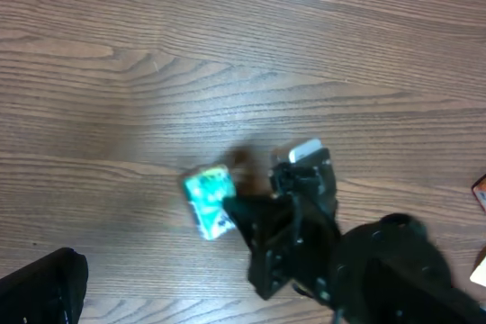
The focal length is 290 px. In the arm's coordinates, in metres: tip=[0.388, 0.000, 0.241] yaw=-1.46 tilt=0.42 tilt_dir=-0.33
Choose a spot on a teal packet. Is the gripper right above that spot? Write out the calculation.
Teal packet: pixel (207, 184)
Going straight down, the gripper lands at: (180, 176)
Gap right in the picture ≈ 0.027 m
Gap up in the picture ≈ -0.005 m
Picture right, in the arm's axes = (cos(yaw), sin(yaw)) = (cos(-1.46), sin(-1.46)) = (0.111, -0.994)
Picture up, in the arm's axes = (-sin(yaw), cos(yaw)) = (0.994, 0.111)
Move = gap right × picture right + gap up × picture up = 0.027 × (0.111, -0.994) + (-0.005) × (0.994, 0.111) = (-0.002, -0.027) m
Target = tip + move = (0.388, 0.000) + (-0.002, -0.027) = (0.386, -0.027) m
Length of the move = √((-0.002)² + (-0.027)²) = 0.027 m
Lined up (within 0.02 m)? 0.027 ≥ 0.02, so no
